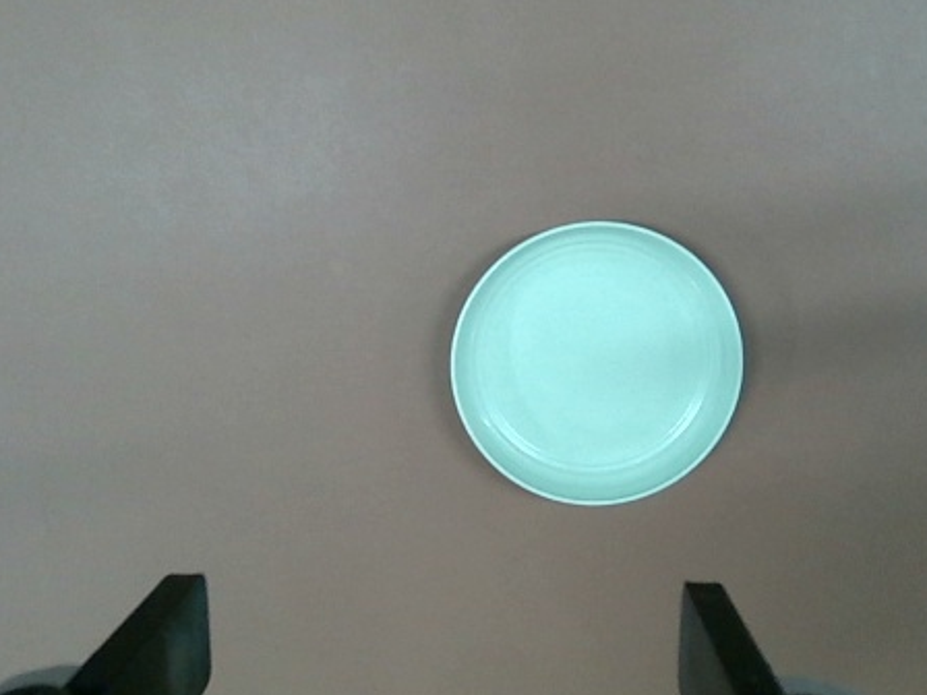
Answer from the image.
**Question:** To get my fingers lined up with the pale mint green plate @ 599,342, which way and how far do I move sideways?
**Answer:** Right 8.2 cm

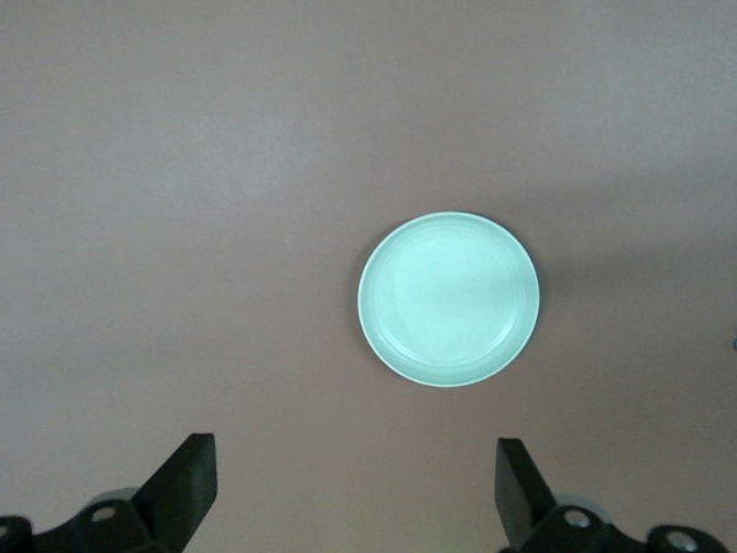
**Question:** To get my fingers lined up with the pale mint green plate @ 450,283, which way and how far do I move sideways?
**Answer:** Right 8.1 cm

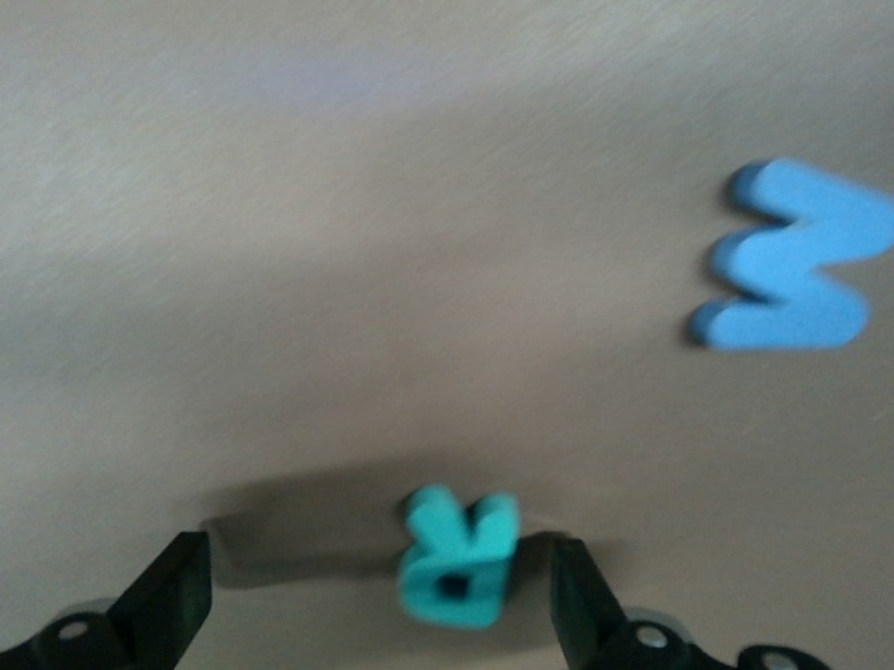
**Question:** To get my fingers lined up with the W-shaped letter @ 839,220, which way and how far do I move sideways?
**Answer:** Right 9.4 cm

